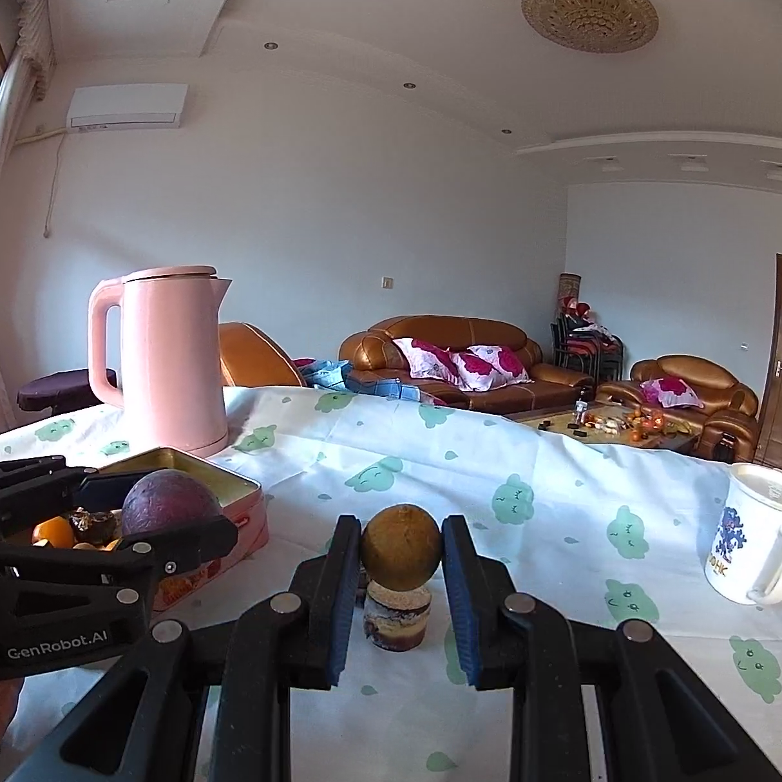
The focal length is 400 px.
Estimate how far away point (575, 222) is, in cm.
398.5
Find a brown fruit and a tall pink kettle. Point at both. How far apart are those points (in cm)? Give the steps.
Brown fruit: pixel (401, 543), depth: about 10.8 cm
Tall pink kettle: pixel (169, 395), depth: about 39.9 cm
Difference in the image plane: about 27.2 cm
Depth difference = 39.9 - 10.8 = 29.1 cm
Straight-line distance = sqrt(difference in the image plane^2 + depth difference^2) = sqrt(27.2^2 + 29.1^2) = 39.8 cm
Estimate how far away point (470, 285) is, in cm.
345.4
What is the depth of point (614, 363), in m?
3.719
